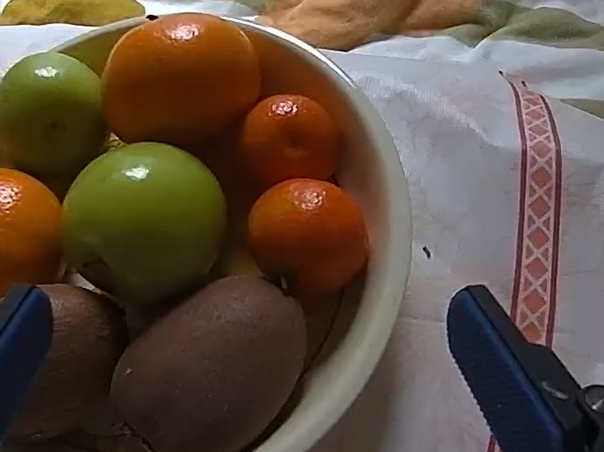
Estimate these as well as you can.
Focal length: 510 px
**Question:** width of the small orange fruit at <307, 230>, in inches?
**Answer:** 1.4 inches

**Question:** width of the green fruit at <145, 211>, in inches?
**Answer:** 2.0 inches

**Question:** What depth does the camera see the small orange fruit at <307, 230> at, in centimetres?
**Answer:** 14.9 centimetres

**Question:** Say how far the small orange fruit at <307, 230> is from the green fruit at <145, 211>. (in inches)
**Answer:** 1.9 inches

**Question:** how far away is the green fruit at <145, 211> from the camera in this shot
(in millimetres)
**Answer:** 146 millimetres

